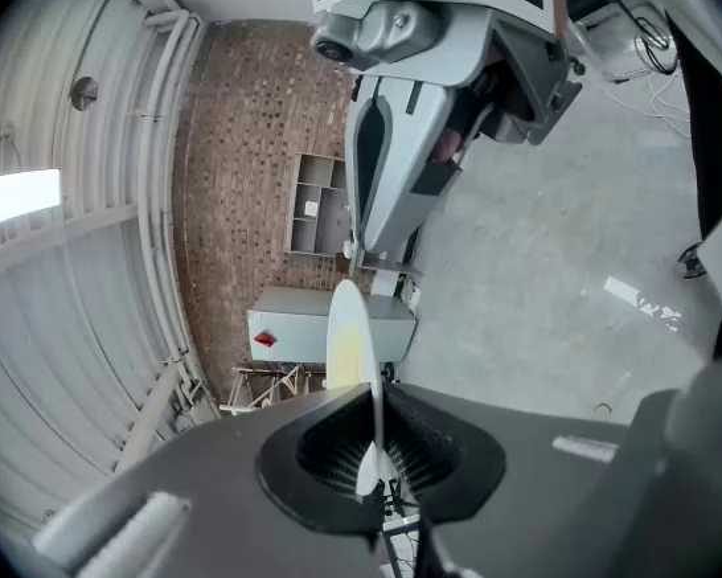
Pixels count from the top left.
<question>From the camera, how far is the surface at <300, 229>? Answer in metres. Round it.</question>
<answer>about 1.8 m</answer>
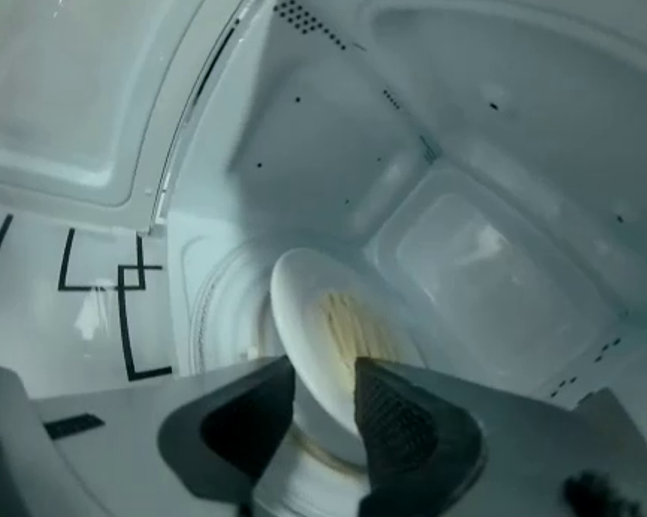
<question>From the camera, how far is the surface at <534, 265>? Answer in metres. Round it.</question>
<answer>about 0.2 m</answer>
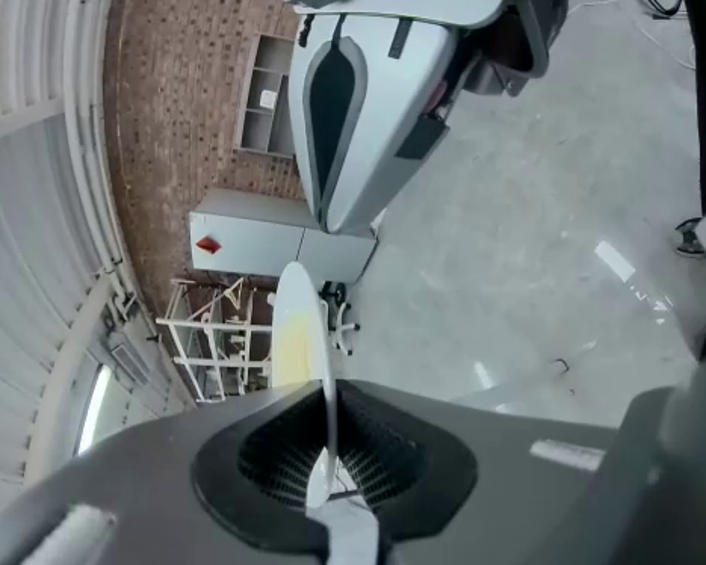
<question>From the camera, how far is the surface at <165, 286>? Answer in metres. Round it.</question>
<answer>about 2.3 m</answer>
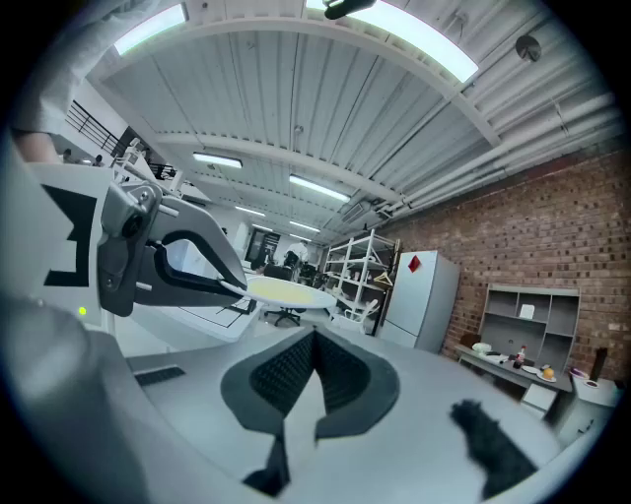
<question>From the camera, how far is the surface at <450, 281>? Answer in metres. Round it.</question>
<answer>about 1.2 m</answer>
